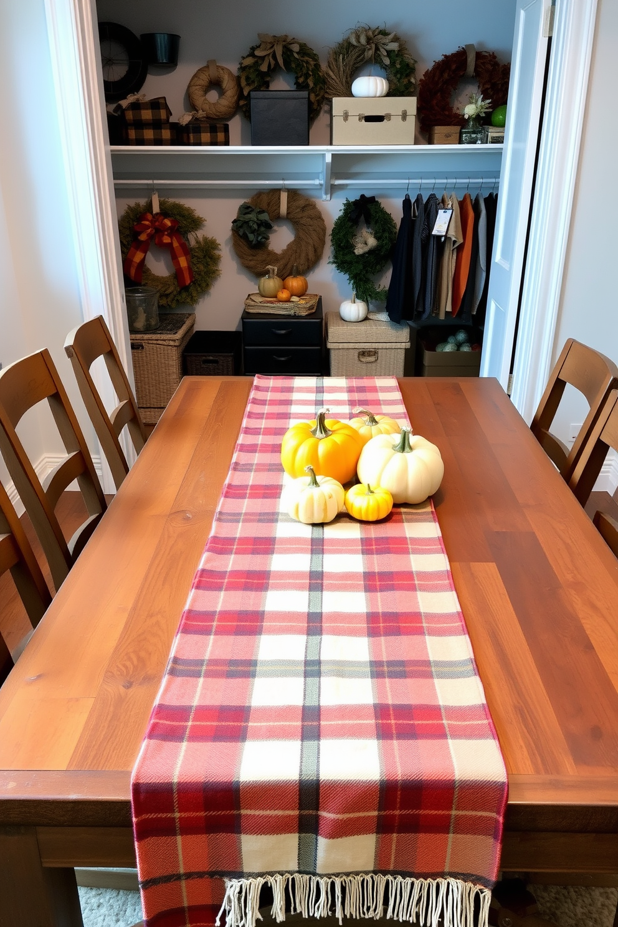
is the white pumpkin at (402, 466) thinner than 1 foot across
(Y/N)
Y
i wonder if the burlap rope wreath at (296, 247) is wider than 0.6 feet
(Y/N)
Y
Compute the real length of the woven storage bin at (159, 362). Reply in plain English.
The span of the woven storage bin at (159, 362) along its longest direction is 1.5 feet.
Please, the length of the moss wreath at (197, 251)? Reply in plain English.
Along its longest axis, the moss wreath at (197, 251) measures 1.6 feet.
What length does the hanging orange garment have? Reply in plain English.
Along its longest axis, the hanging orange garment measures 1.7 feet.
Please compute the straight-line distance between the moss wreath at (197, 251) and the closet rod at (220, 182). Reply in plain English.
The straight-line distance between the moss wreath at (197, 251) and the closet rod at (220, 182) is 1.0 feet.
